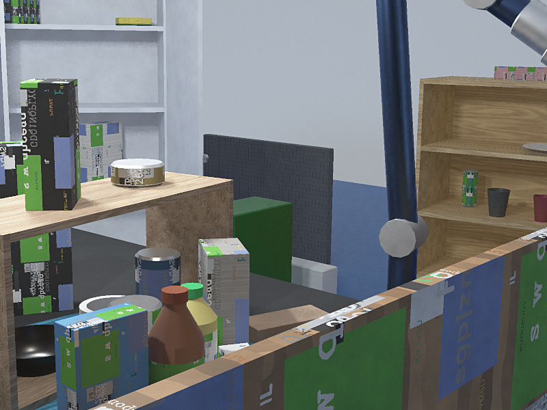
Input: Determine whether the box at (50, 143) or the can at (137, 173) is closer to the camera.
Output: the box
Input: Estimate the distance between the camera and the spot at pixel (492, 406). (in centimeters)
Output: 89.6 cm
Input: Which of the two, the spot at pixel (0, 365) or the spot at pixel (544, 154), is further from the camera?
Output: the spot at pixel (544, 154)
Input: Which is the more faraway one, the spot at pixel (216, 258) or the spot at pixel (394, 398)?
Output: the spot at pixel (216, 258)
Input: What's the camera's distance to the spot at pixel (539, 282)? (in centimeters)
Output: 95.0 cm
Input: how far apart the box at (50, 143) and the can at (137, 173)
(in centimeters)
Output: 20.8 cm
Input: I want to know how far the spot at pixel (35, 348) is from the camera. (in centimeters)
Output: 121.5 cm
